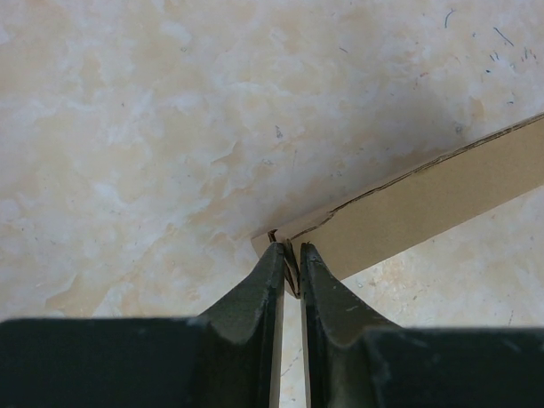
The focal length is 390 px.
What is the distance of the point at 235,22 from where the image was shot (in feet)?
1.013

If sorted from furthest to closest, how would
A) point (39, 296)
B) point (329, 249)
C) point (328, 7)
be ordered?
1. point (328, 7)
2. point (39, 296)
3. point (329, 249)

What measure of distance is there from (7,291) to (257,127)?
0.209 meters

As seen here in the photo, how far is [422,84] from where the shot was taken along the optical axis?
0.319 metres

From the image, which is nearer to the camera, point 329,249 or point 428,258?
point 329,249

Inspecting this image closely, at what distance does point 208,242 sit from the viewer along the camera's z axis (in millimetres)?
287

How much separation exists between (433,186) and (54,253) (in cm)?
25.2

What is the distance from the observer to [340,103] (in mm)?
310

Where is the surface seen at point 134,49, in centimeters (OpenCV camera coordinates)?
(-10.5, -11.9, 29.8)

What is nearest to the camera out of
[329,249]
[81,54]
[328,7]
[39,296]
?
[329,249]

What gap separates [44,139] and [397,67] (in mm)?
282

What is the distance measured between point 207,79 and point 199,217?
0.108 meters

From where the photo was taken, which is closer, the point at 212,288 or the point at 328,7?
the point at 212,288

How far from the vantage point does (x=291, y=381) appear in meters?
0.281

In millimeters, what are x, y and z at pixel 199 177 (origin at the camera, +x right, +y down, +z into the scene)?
(-54, -20, 292)

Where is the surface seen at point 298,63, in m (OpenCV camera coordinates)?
(0.022, -0.114, 0.310)

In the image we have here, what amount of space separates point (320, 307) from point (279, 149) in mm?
223

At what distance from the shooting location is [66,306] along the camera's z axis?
272 mm

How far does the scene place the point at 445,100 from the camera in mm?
320

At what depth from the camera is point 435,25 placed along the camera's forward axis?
1.073 feet

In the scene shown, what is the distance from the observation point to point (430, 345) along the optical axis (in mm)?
39

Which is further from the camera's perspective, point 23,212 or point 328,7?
point 328,7

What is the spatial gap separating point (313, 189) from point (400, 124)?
0.093m
